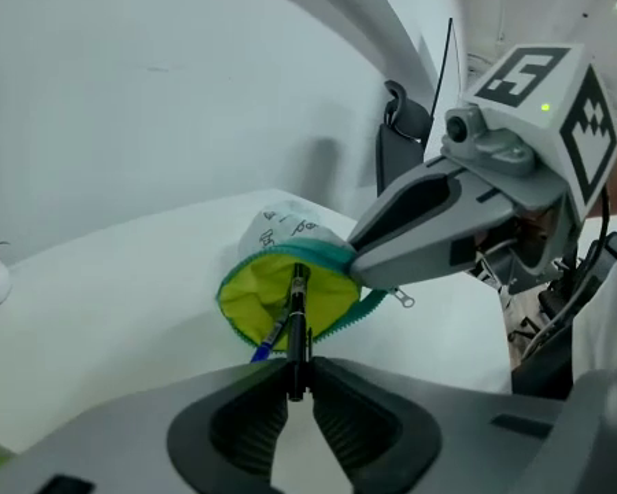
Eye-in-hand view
(1) How big is the depth gap between point <198, 288> and point <361, 264>?
Solution: 90 mm
(2) How big is the depth gap between point <239, 221> and point <420, 218>?
Solution: 267 mm
(3) How big is the depth gap between point <300, 177> and point <450, 238>?
Solution: 702 mm
(4) how far away is point <279, 124> from the camera in this shot
Solution: 598 mm
